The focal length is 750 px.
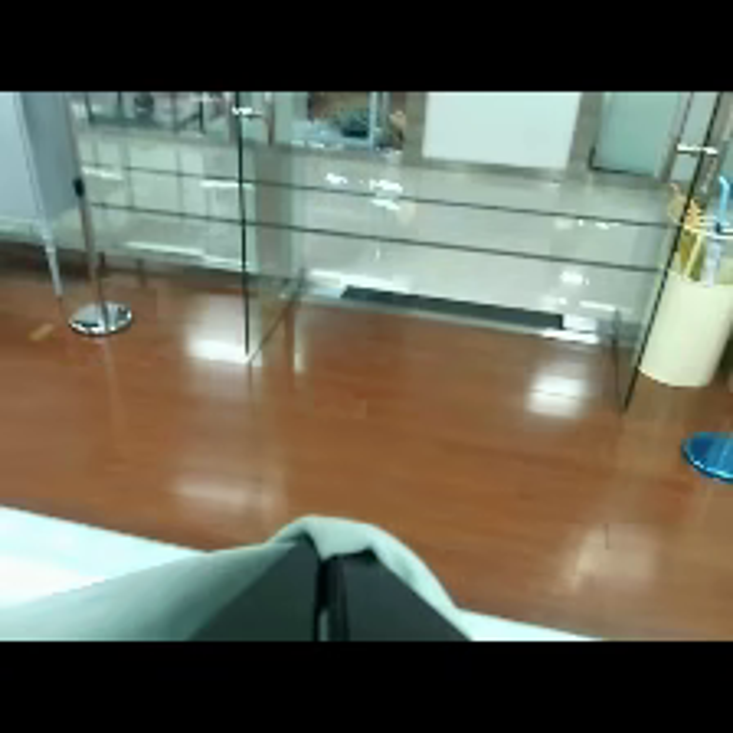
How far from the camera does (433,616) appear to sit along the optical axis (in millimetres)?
143

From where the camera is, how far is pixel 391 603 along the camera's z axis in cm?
14.7
